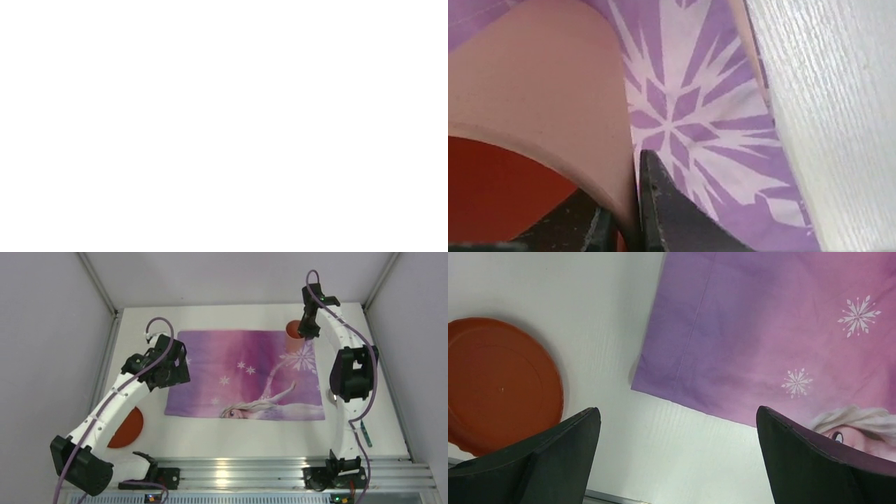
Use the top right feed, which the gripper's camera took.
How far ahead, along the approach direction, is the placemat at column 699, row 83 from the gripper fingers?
67mm
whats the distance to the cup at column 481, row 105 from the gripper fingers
61mm
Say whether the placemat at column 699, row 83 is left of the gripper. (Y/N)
N
